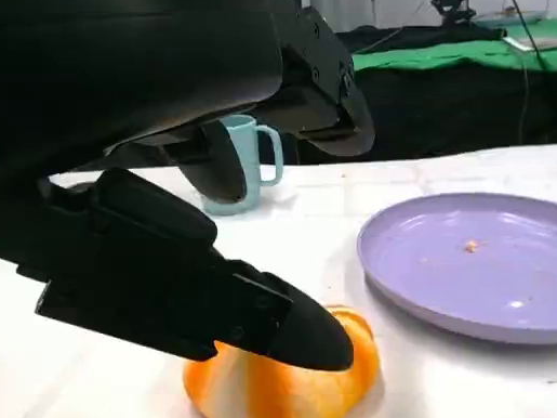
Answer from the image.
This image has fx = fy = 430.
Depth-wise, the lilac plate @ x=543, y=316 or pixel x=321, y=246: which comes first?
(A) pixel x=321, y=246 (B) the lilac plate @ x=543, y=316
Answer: (B) the lilac plate @ x=543, y=316
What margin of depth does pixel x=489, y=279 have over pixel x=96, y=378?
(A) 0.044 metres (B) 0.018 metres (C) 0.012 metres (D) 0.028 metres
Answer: (A) 0.044 metres
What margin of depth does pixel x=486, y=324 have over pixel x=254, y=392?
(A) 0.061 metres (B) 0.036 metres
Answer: (B) 0.036 metres
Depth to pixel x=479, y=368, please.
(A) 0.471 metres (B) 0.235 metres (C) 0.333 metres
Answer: (B) 0.235 metres
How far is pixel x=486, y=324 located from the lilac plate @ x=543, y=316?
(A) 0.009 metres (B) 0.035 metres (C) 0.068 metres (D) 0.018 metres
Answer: (C) 0.068 metres
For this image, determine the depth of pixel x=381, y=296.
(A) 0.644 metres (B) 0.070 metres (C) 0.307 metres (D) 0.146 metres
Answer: (C) 0.307 metres
